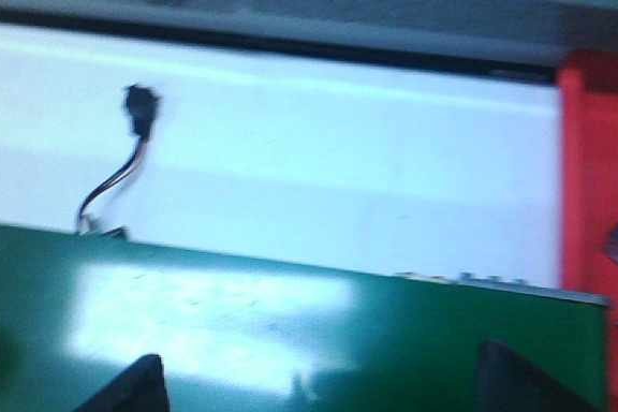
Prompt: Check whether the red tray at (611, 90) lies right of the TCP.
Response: Yes

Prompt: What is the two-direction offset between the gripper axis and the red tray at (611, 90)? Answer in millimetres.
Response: Right: 203mm, then up: 41mm

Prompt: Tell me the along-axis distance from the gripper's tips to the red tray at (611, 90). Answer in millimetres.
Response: About 293mm

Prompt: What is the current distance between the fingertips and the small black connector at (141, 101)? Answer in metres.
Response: About 0.326m

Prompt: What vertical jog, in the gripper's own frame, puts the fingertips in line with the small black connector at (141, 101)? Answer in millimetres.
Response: Up: 34mm

